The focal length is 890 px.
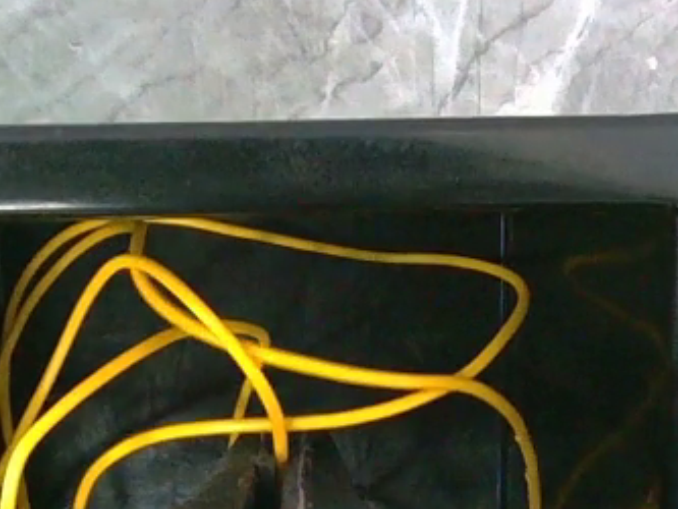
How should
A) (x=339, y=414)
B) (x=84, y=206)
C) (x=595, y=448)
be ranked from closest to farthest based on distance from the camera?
(x=84, y=206), (x=595, y=448), (x=339, y=414)

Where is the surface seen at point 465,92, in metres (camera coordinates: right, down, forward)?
(0.024, -0.031, 0.176)

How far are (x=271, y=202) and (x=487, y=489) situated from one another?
0.103 metres

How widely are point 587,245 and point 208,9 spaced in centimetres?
8.8

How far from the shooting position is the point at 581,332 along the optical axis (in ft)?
0.424

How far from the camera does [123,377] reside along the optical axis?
17.3cm

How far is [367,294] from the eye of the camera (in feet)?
0.568

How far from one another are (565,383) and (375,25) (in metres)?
0.079

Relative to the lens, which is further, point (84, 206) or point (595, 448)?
point (595, 448)

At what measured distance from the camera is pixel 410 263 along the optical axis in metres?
0.173

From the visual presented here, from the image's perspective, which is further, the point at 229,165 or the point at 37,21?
the point at 37,21

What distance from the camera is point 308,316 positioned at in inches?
6.81

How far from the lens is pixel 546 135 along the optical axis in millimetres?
97

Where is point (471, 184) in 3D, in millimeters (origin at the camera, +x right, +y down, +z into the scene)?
(14, -7, 97)

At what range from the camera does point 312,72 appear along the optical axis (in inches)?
6.84

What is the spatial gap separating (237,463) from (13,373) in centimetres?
7.4

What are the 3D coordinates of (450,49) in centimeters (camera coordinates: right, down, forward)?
(2.2, -3.9, 17.5)

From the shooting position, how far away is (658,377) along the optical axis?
0.337ft

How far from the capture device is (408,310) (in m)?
0.174

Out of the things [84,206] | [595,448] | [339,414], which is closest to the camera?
[84,206]

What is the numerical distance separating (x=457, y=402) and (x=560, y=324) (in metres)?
0.042

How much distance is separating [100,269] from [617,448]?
0.099 meters

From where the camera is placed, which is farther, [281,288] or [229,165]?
[281,288]
